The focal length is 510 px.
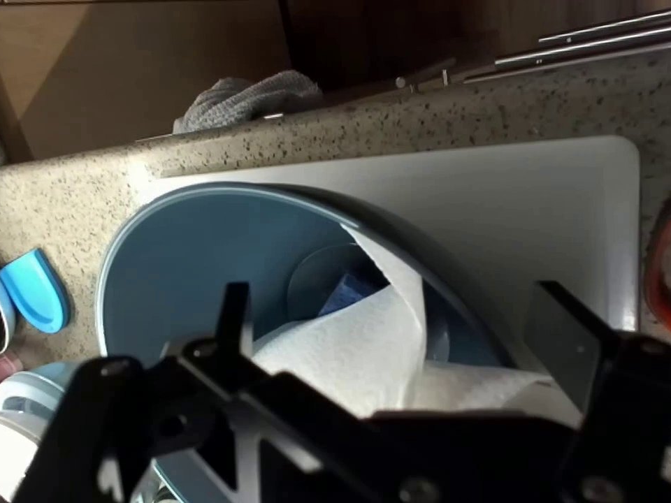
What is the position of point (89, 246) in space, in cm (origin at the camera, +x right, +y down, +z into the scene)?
(-26.7, -0.6, 53.7)

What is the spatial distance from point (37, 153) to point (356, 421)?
690 millimetres

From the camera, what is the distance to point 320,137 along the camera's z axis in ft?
1.177

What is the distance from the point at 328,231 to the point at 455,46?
2.847 ft

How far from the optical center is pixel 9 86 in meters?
0.608

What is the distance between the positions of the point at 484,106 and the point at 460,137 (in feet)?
0.075

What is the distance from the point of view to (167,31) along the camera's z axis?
839mm

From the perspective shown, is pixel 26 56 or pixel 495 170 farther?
pixel 26 56

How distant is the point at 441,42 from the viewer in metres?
1.094

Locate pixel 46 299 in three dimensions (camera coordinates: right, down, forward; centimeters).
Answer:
(-35.6, 5.9, 60.7)

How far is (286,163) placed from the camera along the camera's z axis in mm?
380

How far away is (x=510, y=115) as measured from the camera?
0.979 feet

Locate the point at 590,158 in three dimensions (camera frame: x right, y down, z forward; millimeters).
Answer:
(136, -49, 285)

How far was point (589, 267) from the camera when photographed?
306 mm

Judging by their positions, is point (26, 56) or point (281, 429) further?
point (26, 56)

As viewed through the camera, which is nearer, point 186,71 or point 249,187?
point 249,187

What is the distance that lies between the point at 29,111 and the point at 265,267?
46.3cm

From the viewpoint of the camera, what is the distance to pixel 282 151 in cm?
37.7

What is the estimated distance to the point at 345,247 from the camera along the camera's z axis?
1.229 feet

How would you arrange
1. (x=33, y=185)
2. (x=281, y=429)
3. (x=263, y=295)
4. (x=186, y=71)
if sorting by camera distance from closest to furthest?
(x=281, y=429) → (x=263, y=295) → (x=33, y=185) → (x=186, y=71)

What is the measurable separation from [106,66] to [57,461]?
0.779 meters

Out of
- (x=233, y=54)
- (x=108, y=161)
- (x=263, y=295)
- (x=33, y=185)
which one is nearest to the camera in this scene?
(x=263, y=295)

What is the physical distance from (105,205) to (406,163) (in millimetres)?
320
